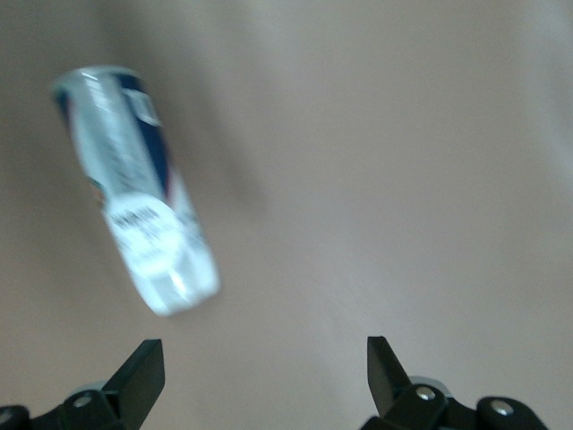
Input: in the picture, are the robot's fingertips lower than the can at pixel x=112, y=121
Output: Yes.
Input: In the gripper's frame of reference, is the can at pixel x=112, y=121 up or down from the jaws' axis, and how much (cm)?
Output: Move 12.1 centimeters up.
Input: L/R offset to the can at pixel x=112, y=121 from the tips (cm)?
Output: That's 12.7 centimeters to the left.
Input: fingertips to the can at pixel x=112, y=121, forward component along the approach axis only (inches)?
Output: Something like 4.8 inches.
